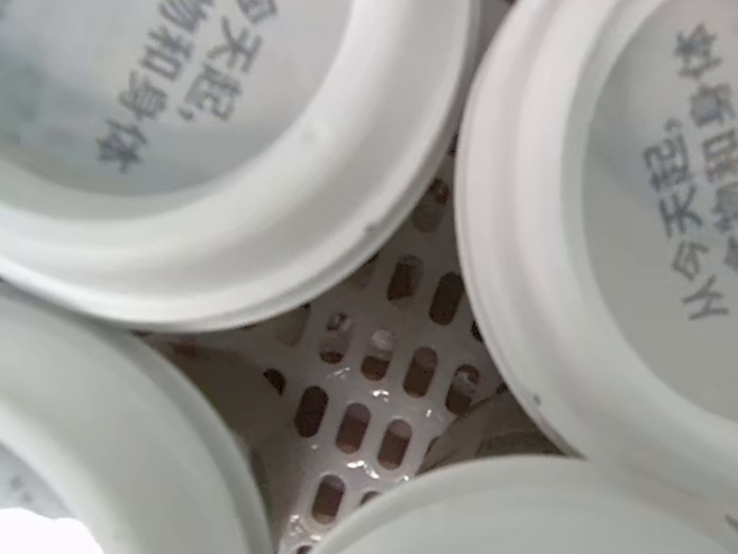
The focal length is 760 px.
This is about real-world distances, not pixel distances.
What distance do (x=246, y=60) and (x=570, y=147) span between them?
0.123ft

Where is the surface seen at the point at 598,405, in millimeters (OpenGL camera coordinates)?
(26, -14, -83)

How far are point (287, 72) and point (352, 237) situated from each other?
0.059 feet

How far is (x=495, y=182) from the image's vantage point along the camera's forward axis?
0.266 ft

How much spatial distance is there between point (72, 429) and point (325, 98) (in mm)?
44

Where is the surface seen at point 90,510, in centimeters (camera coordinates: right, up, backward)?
(-3.0, -2.5, -9.1)

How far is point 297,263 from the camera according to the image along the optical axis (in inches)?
3.48

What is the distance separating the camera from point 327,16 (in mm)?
88

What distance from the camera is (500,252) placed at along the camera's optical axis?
8.2 centimetres

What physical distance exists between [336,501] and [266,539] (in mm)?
73

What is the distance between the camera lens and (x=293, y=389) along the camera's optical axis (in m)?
0.17

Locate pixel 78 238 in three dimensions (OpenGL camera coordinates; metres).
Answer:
(-0.029, 0.003, -0.089)

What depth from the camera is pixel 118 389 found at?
0.09 metres

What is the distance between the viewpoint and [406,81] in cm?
8.5

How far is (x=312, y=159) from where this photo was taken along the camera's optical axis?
0.09m

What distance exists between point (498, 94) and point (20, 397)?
0.06 m

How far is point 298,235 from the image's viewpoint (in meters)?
0.09
